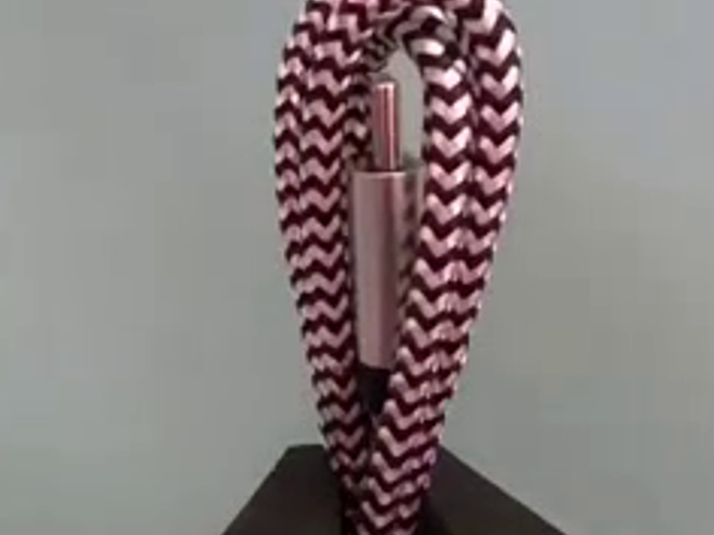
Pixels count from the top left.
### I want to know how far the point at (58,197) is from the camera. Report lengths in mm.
153 millimetres

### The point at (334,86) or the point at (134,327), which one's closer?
the point at (334,86)

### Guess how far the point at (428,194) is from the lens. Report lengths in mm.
84 millimetres

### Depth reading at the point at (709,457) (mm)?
142 millimetres

